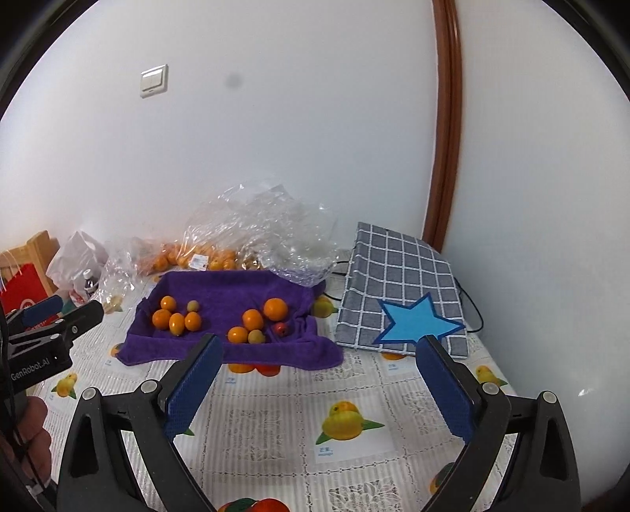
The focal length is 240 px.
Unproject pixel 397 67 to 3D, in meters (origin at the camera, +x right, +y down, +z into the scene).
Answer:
(0.210, -0.541, 0.461)

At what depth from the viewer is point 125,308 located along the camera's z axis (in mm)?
415

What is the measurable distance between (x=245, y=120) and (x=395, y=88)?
0.404 metres

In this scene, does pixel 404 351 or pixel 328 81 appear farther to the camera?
pixel 328 81

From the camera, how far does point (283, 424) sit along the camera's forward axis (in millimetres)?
265

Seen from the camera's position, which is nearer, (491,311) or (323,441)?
(323,441)

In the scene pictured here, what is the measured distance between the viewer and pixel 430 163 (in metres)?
0.611

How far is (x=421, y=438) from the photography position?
0.238 metres

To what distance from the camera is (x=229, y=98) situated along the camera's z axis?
0.470 meters

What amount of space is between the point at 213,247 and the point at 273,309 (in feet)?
0.918

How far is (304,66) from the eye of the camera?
45.1 cm

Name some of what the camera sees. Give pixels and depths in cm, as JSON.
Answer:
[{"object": "purple towel", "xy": [236, 291], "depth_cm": 49.5}, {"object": "small red fruit", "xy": [280, 329], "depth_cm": 38.8}, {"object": "blue star", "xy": [417, 321], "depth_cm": 41.1}]

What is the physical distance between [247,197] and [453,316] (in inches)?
21.56

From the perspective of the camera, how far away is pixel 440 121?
526 mm

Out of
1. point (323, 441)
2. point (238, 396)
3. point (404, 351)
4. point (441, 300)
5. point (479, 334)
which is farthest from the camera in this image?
point (479, 334)

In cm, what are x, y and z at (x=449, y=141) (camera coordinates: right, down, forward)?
(36.0, -35.2, 53.2)

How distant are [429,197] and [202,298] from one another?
0.672 m

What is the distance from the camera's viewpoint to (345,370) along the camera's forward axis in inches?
13.70
